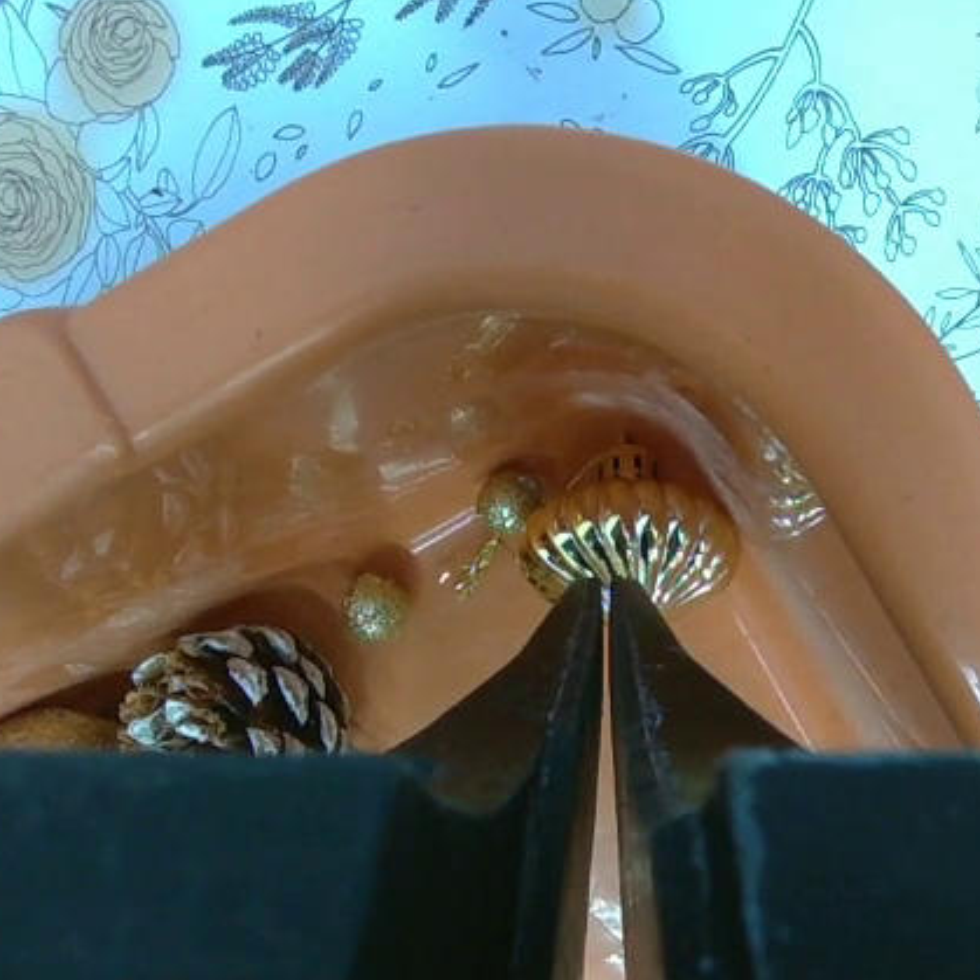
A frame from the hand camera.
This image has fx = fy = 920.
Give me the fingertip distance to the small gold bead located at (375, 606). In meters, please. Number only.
0.056
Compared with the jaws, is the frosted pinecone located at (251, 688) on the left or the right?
left
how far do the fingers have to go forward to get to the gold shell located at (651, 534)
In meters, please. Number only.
0.009
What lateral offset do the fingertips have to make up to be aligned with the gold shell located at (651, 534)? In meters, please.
0.008 right
